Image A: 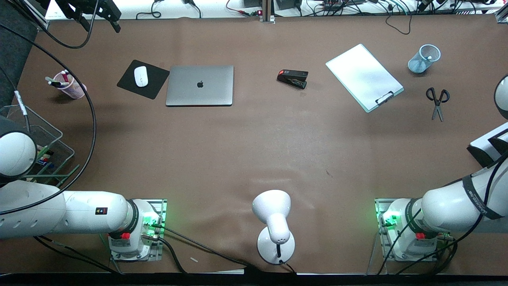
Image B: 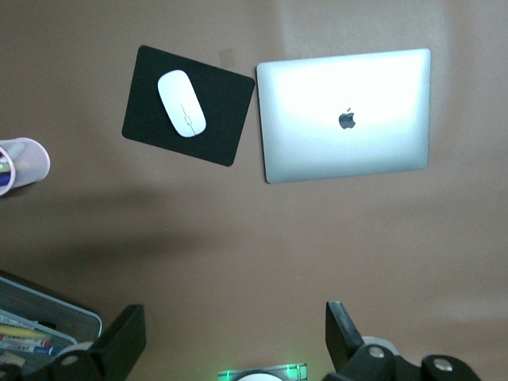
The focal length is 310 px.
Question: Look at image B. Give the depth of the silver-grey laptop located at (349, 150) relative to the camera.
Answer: approx. 0.562 m

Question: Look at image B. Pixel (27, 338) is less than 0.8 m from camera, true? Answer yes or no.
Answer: yes

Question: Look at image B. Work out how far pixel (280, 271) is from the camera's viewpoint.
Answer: approx. 0.617 m

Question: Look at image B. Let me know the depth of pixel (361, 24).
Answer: approx. 0.520 m

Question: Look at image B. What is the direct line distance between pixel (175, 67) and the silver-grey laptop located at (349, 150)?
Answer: approx. 0.341 m

